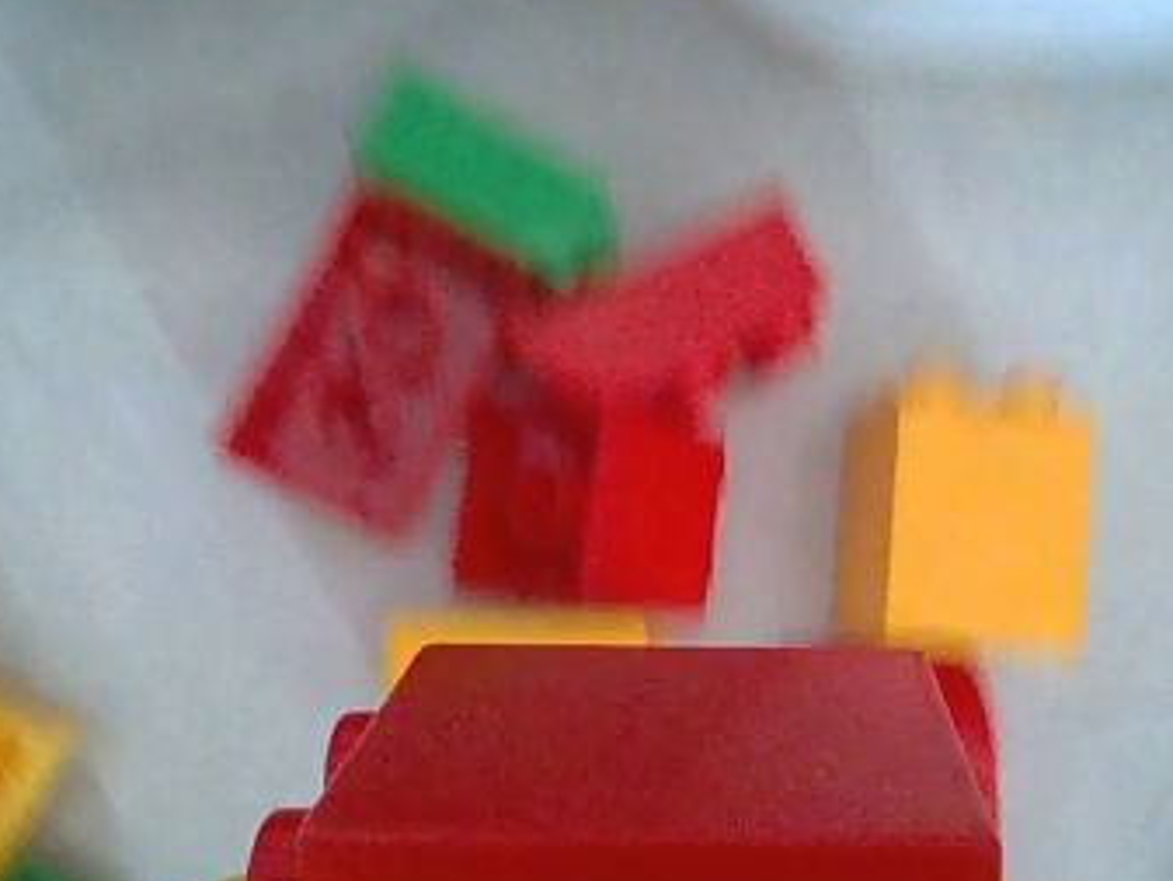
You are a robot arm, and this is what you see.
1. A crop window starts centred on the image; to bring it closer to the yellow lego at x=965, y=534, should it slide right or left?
right
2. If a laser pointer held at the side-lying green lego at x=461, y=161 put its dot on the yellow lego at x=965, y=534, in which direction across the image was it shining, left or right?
right
